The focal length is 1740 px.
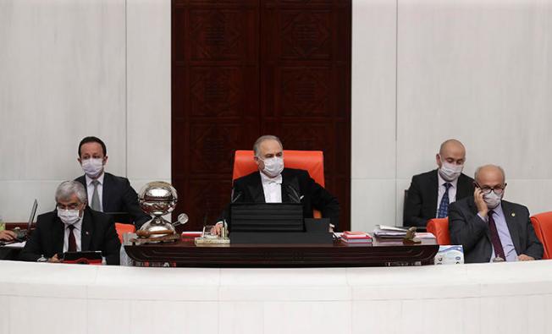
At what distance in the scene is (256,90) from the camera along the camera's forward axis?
16.0m

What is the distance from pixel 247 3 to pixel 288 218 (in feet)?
24.2

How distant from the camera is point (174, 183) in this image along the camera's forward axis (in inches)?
635

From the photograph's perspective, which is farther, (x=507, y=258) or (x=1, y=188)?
(x=1, y=188)

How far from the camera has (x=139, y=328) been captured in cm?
734

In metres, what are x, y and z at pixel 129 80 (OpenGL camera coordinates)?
(-1.33, 0.78, -15.81)

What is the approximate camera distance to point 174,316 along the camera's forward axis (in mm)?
7336

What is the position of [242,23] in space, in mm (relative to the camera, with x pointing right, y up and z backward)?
(-305, 1312, -15875)

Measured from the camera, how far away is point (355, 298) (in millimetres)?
7379

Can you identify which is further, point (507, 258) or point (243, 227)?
point (507, 258)

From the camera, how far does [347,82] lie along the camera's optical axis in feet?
52.6

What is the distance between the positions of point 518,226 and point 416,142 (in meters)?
5.13

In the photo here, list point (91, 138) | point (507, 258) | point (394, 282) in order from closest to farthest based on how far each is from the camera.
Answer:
point (394, 282) → point (507, 258) → point (91, 138)

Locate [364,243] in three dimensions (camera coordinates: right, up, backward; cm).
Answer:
(42, -37, -828)

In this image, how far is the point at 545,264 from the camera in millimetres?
8148

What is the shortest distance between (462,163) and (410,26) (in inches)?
76.7

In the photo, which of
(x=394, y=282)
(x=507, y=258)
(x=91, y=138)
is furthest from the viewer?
(x=91, y=138)

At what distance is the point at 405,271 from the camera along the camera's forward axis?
7855 mm

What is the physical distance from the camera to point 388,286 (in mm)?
7445

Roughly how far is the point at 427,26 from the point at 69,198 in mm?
6098

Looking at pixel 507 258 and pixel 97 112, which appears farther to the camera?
pixel 97 112

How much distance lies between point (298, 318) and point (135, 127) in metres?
8.69

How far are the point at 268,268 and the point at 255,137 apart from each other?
27.0 ft
